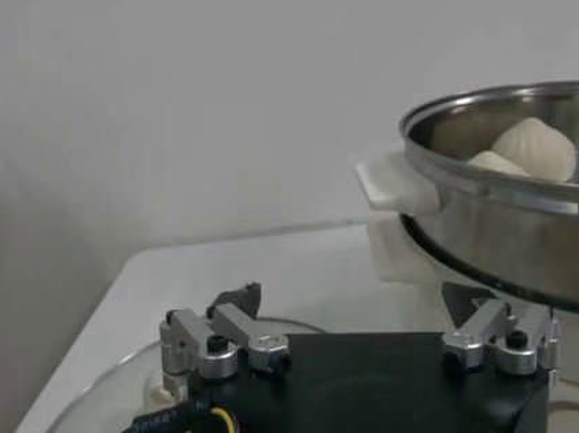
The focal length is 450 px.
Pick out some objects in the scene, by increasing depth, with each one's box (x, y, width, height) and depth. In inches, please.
1. white steamed bun: [468, 151, 60, 26], 14.0 in
2. white steamed bun: [491, 118, 85, 64], 15.7 in

